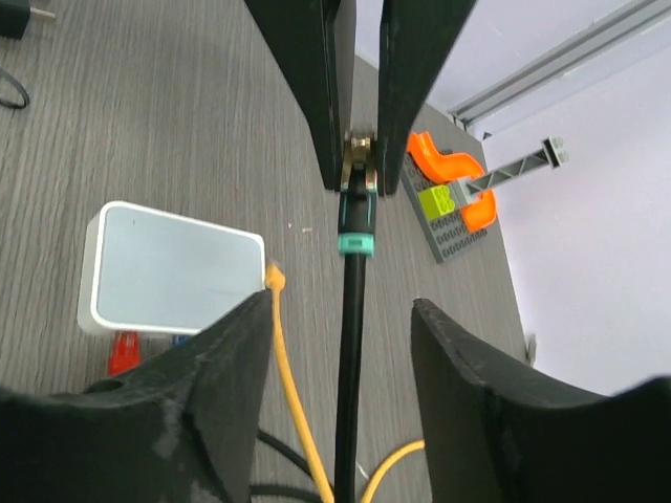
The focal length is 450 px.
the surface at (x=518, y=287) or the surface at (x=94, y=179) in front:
surface at (x=94, y=179)
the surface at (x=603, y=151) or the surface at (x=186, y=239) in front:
surface at (x=186, y=239)
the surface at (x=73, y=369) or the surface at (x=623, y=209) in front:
surface at (x=73, y=369)
